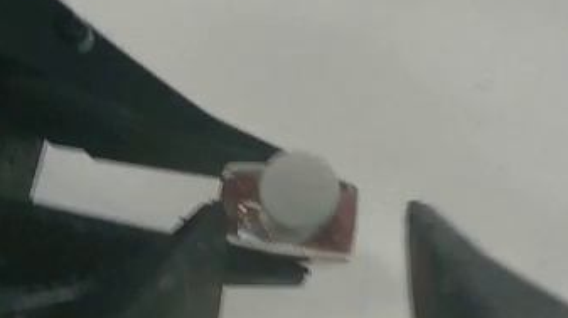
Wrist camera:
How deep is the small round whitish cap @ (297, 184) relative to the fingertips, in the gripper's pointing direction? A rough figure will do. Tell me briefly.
0.01 m in the pointing direction.

